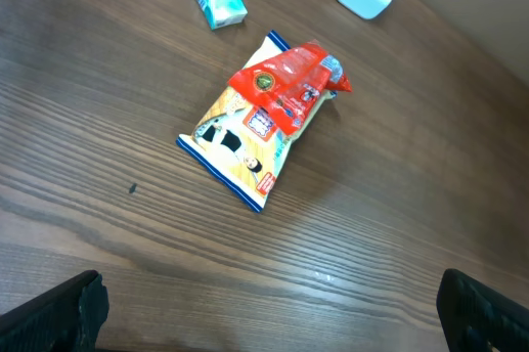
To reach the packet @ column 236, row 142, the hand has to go left.
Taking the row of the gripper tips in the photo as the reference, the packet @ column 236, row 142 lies above it.
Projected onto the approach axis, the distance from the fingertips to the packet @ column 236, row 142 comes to 31 cm.
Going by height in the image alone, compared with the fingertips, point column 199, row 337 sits lower.
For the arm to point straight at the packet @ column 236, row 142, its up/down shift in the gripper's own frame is 8 cm down.
